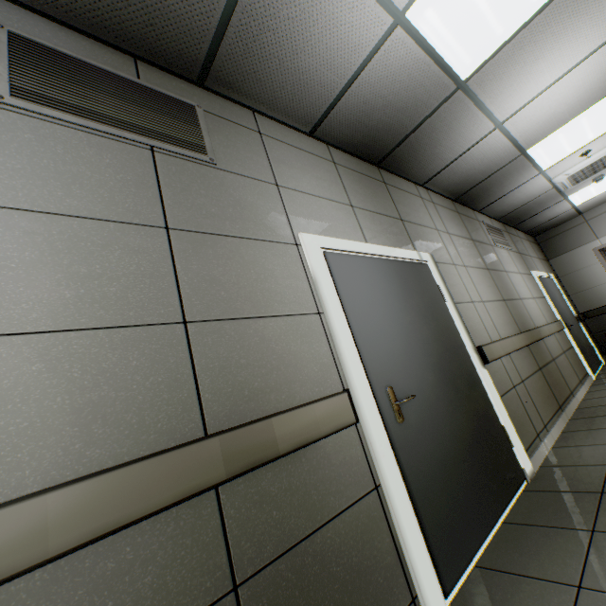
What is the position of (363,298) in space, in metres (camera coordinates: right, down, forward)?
(0.43, -0.03, 2.17)

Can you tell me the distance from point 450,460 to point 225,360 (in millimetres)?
1670

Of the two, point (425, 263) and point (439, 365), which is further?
point (425, 263)

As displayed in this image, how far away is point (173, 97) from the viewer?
1854 millimetres

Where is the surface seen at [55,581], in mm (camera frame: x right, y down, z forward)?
(-664, 747, 812)

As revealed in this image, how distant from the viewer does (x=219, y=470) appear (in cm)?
112

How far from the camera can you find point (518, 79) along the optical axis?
2.79 m

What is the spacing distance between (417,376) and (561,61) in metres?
3.17

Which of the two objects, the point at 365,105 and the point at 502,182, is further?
the point at 502,182

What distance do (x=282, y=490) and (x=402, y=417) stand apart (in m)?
0.94

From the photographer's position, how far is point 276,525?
120 centimetres

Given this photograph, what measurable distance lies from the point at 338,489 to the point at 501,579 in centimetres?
106

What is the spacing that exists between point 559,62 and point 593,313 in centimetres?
672

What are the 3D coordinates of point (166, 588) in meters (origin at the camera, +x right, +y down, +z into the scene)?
(-0.42, 0.88, 0.94)

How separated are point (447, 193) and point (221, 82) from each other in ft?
11.6

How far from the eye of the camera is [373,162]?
3.29 metres

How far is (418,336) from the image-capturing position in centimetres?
241

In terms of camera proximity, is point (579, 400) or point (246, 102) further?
point (579, 400)

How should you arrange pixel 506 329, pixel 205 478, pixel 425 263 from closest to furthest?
pixel 205 478 → pixel 425 263 → pixel 506 329

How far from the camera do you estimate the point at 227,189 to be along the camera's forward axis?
182 cm

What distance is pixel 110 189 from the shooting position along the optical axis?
1.37 meters

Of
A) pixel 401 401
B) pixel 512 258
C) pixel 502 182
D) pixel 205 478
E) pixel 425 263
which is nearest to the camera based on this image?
pixel 205 478

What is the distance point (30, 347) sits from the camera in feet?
3.21
